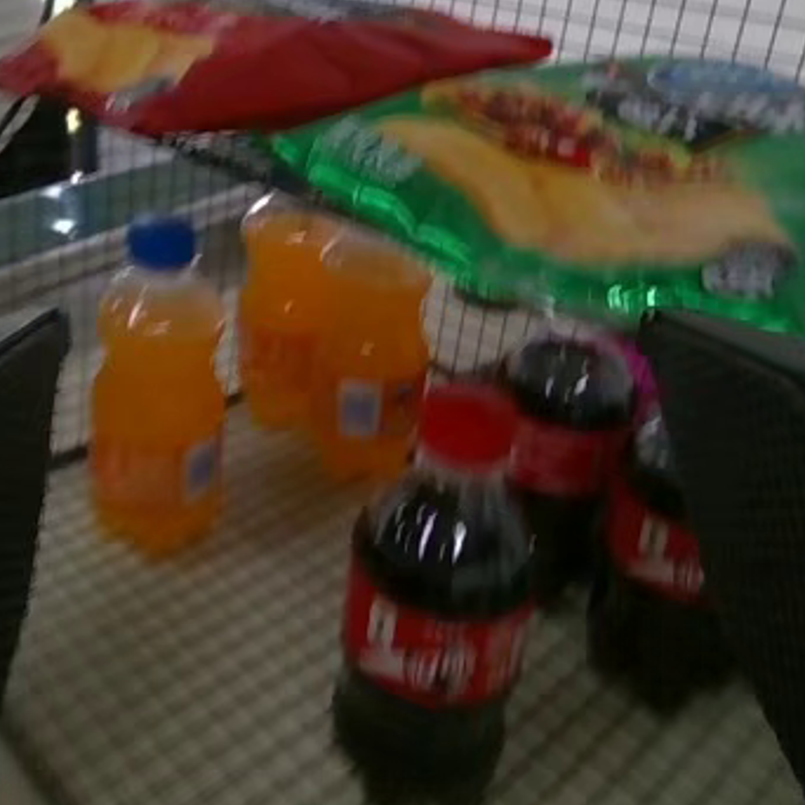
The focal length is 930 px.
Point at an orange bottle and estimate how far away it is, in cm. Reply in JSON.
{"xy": [156, 391], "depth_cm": 39.1}
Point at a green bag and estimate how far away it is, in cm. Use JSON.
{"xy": [610, 191], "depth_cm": 22.1}
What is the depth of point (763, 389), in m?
0.078
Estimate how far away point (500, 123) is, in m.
0.253
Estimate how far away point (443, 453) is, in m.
0.278
